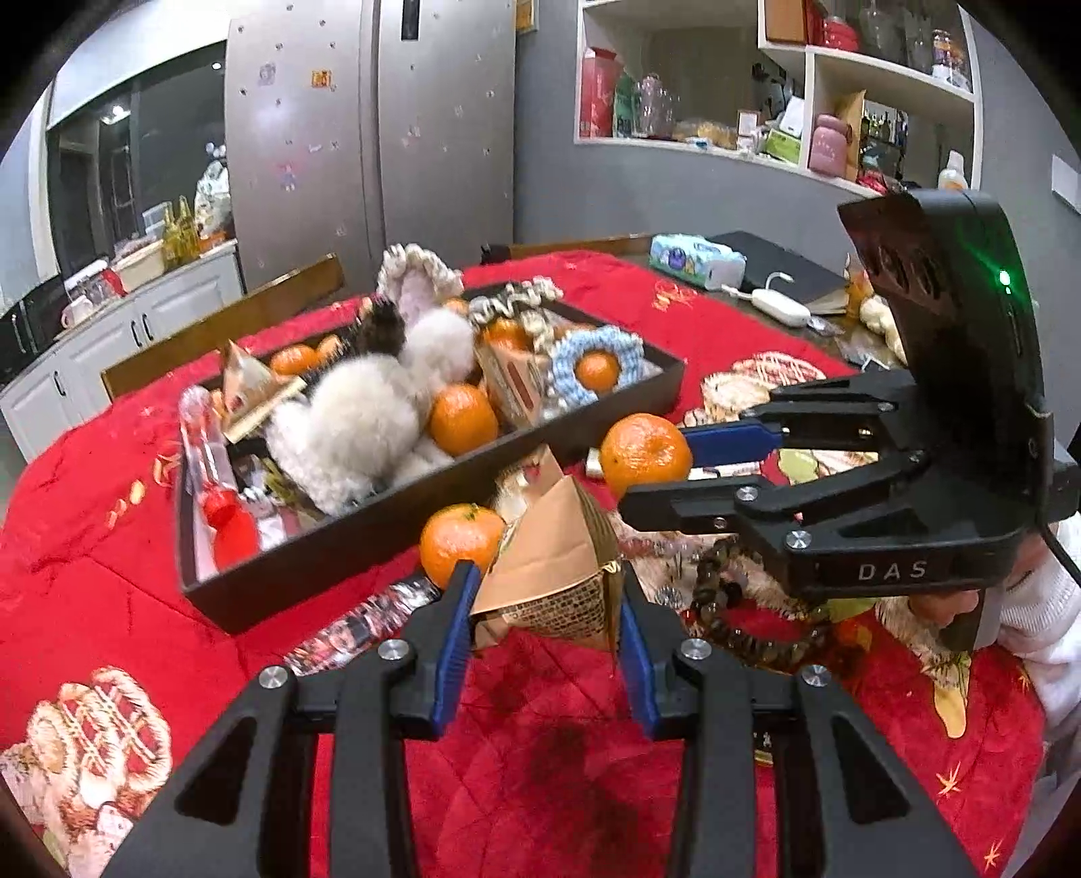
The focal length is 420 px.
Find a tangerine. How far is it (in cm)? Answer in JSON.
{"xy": [643, 449], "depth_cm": 15.1}
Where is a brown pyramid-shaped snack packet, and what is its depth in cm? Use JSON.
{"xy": [553, 580], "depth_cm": 9.3}
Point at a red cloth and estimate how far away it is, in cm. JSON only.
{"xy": [542, 779], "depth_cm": 11.7}
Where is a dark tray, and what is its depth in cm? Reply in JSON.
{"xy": [355, 541], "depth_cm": 16.7}
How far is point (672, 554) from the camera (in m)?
0.194
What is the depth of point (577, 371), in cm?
26.5
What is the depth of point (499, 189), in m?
1.158
